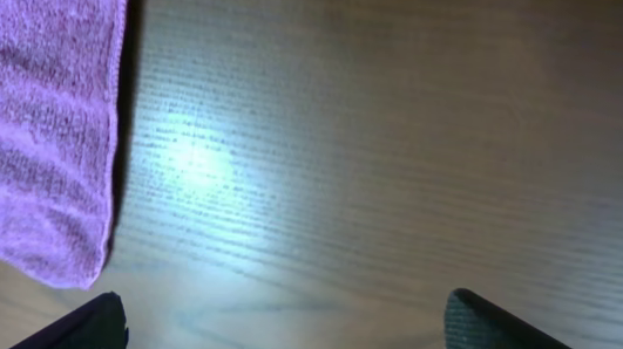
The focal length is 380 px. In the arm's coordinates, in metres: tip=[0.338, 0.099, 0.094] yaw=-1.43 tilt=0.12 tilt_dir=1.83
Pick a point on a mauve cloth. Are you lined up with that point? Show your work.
Mauve cloth: at (14, 35)
Going straight down, the gripper lands at: (305, 158)
Offset right in the picture: about -0.146 m
Offset up in the picture: about 0.057 m
Picture right, in the arm's axes = (cos(yaw), sin(yaw)) = (cos(-1.43), sin(-1.43)) = (0.140, -0.990)
Picture up, in the arm's axes = (-sin(yaw), cos(yaw)) = (0.990, 0.140)
Move = offset right * picture right + offset up * picture up = -0.146 * (0.140, -0.990) + 0.057 * (0.990, 0.140) = (0.036, 0.153) m
Target = tip + move = (0.338, 0.099) + (0.036, 0.153) = (0.374, 0.252) m
Distance to move = sqrt(0.036^2 + 0.153^2) = 0.157 m
Lined up (within 0.02 m)? 0.157 >= 0.02, so no
